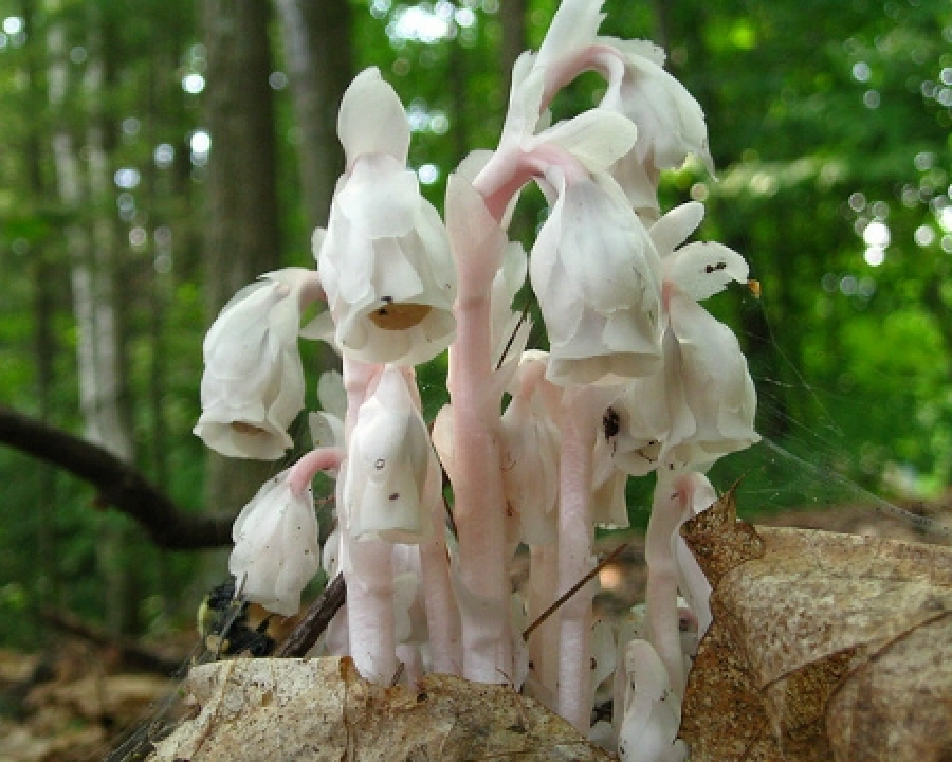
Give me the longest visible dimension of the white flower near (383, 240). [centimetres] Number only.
5.1

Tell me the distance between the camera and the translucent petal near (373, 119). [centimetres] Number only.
27.7

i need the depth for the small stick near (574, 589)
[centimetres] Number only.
29.2

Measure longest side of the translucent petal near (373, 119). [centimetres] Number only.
1.8

